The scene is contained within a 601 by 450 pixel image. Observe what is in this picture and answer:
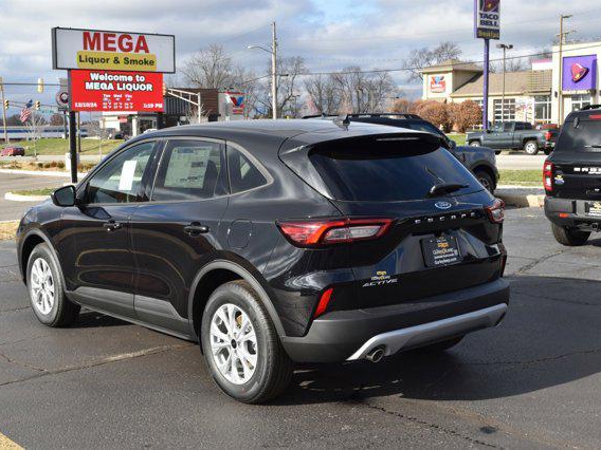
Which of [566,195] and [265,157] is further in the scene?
[566,195]

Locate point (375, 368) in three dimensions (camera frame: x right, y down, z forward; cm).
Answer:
(54, 105, 532)

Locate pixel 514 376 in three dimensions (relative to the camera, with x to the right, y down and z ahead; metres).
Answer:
(1.48, 1.05, 5.04)

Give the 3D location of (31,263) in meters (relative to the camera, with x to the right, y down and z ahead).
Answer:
(-2.50, 0.36, 6.76)

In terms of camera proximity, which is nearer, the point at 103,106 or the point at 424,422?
the point at 424,422

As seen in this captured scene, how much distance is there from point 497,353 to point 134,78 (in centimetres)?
2068

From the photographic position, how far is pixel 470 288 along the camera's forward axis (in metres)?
4.67

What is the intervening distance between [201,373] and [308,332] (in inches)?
55.6

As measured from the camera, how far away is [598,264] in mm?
9120

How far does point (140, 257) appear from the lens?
5306mm

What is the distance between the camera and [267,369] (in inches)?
171

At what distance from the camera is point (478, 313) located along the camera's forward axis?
15.2 ft

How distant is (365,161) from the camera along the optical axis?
4546 millimetres

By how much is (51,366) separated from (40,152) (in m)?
71.6

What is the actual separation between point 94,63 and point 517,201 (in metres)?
13.7

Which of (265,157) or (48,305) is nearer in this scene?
(265,157)

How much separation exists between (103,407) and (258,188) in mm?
1695

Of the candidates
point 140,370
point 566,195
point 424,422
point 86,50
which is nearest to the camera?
point 424,422

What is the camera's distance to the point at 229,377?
4641 millimetres

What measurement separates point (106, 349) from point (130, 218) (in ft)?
3.97

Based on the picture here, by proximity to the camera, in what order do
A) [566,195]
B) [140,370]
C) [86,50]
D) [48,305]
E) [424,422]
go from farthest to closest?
[86,50]
[566,195]
[48,305]
[140,370]
[424,422]

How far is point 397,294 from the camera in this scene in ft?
14.0

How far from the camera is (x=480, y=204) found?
481 cm
